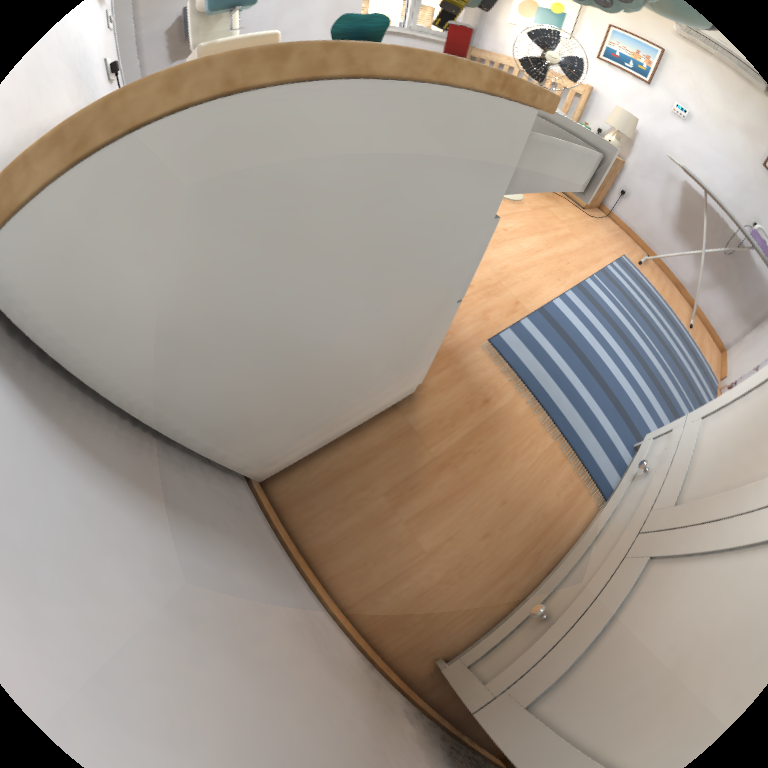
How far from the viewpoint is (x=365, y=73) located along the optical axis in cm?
10.7

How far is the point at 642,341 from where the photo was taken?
3.523 feet

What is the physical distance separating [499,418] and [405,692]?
783mm

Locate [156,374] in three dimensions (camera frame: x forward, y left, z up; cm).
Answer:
(21.0, 20.5, 0.9)

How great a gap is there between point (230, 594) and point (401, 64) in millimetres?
485

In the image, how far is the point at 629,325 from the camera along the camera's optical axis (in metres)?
1.105

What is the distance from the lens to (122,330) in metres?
0.154

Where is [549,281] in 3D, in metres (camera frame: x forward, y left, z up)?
(1.134, -0.752, 0.466)

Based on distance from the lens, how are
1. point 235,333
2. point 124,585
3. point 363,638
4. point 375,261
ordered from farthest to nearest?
1. point 363,638
2. point 375,261
3. point 235,333
4. point 124,585

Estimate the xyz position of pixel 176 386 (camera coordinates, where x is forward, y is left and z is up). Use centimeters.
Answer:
(23.9, 20.4, -0.2)

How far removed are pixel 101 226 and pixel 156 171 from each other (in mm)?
45

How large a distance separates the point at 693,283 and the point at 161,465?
3166 mm

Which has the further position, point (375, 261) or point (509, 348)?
point (509, 348)

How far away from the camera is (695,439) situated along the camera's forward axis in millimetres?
455

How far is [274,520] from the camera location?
58.0cm

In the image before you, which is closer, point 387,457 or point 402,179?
point 402,179

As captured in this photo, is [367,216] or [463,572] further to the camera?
[463,572]

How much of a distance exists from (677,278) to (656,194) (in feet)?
2.386

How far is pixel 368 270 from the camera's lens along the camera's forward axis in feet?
0.935

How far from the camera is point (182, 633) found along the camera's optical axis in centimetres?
12.3

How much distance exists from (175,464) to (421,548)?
573mm

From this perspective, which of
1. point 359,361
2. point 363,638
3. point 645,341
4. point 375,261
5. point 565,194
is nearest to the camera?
point 375,261

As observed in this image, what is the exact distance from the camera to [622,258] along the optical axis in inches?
56.43
